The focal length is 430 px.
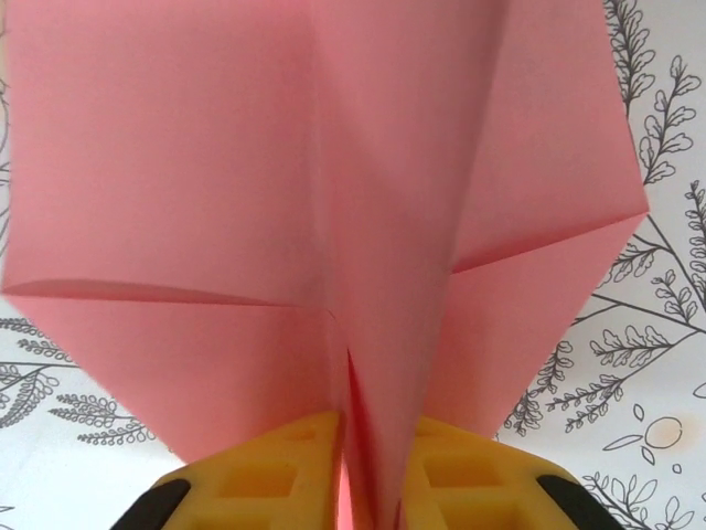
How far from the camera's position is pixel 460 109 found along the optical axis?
78mm

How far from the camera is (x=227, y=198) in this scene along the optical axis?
0.255ft

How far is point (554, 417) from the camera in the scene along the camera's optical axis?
0.10 m

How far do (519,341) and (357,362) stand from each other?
0.113 ft

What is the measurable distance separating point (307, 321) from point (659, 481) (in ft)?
0.32

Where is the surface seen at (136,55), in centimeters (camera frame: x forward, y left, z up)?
(7.1, 3.7, 3.5)

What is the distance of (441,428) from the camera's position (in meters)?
0.08

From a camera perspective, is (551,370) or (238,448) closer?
(238,448)

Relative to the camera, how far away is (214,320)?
0.270 ft

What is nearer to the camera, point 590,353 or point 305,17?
point 305,17

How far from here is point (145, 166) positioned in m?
0.07

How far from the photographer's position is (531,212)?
0.272 ft

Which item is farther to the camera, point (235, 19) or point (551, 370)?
point (551, 370)

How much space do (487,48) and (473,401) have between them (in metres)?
0.07

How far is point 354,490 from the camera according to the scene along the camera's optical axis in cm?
8.4

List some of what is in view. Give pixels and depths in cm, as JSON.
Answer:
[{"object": "pointed paper plane", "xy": [276, 166], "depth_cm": 7.7}]

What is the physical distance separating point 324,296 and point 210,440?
3.9 centimetres

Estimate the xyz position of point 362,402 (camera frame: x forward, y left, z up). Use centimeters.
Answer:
(8.3, -0.1, -2.6)
